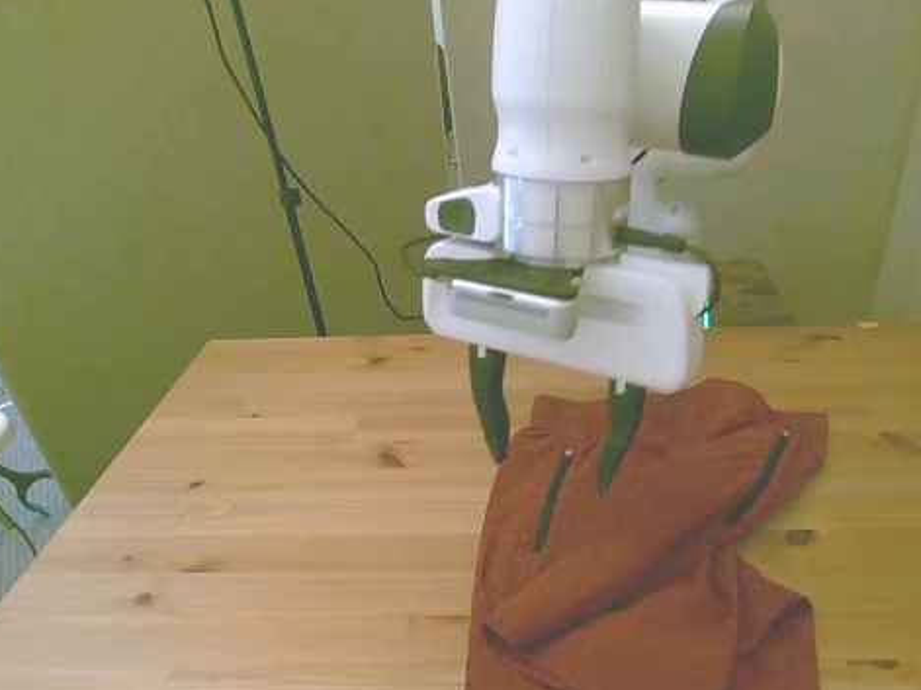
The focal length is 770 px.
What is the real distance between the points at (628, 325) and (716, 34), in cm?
18.7
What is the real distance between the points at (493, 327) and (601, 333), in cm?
8.2
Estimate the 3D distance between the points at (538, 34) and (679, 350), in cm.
20.0
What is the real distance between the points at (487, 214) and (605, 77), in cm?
10.9
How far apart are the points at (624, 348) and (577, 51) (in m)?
0.179
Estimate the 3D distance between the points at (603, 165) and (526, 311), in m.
0.115
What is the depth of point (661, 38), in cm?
48.5
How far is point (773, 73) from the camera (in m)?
0.488
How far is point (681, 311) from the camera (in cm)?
47.2
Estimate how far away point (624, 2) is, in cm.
42.5
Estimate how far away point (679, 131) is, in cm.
51.6
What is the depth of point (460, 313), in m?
0.548
